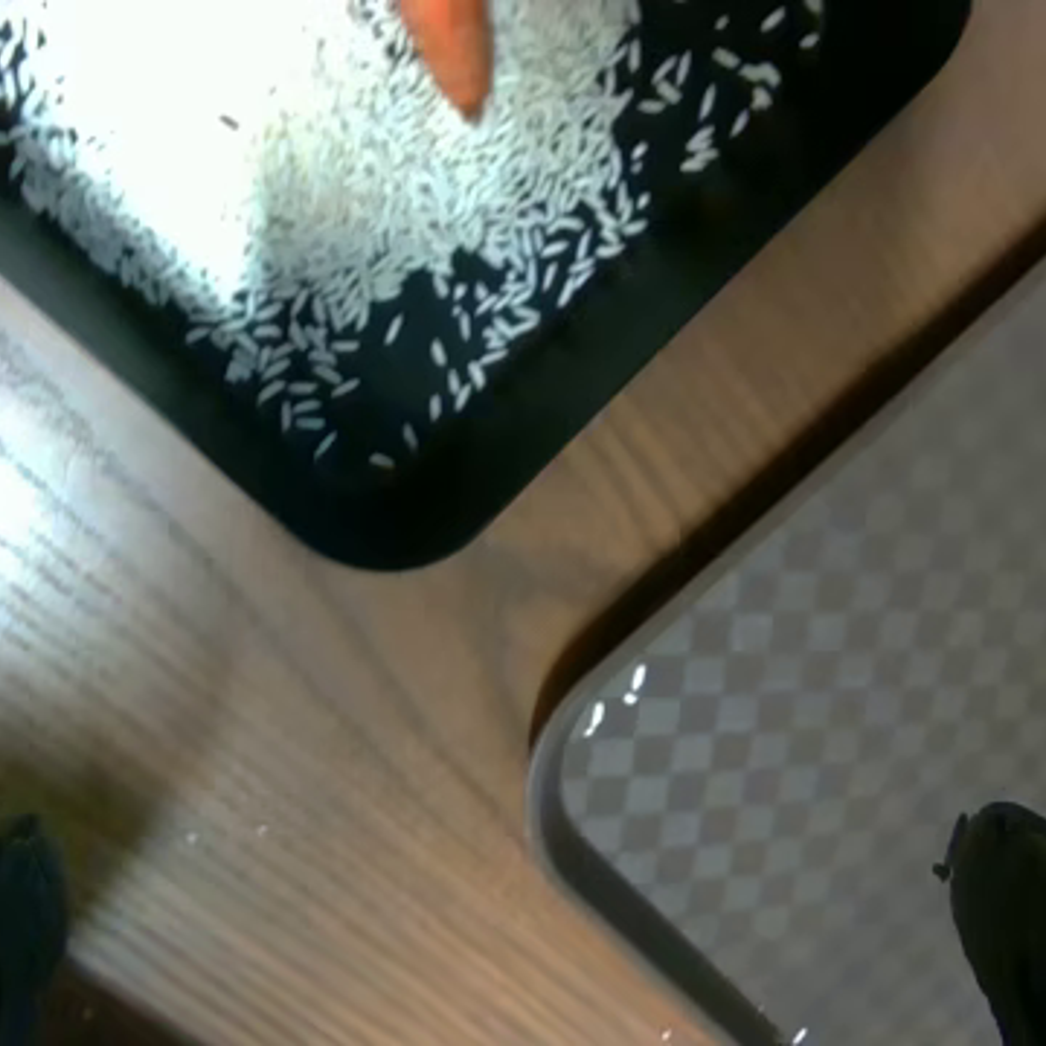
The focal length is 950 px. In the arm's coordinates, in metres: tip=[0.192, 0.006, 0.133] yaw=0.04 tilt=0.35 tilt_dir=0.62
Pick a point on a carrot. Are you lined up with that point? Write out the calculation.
Carrot: at (446, 45)
Spot straight below the gripper: (329, 525)
Offset right in the picture ≈ 0.028 m
Offset up in the picture ≈ 0.103 m
Picture right, in the arm's axes = (cos(yaw), sin(yaw)) = (cos(0.04), sin(0.04)) = (0.999, 0.040)
Picture up, in the arm's axes = (-sin(yaw), cos(yaw)) = (-0.040, 0.999)
Move = offset right × picture right + offset up × picture up = 0.028 × (0.999, 0.040) + 0.103 × (-0.040, 0.999) = (0.024, 0.104) m
Target = tip + move = (0.192, 0.006) + (0.024, 0.104) = (0.216, 0.110) m
Length of the move = √(0.024² + 0.104²) = 0.107 m
Lined up (within 0.02 m)? 0.107 ≥ 0.02, so no
